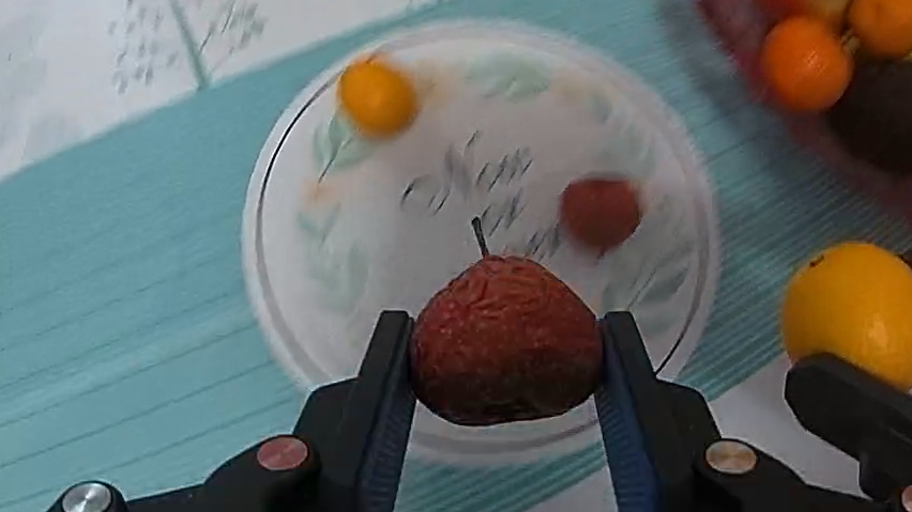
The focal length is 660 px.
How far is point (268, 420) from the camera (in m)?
0.229
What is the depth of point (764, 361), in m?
0.256
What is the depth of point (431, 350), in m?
0.105
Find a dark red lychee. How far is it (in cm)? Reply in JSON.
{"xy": [505, 343], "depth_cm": 10.2}
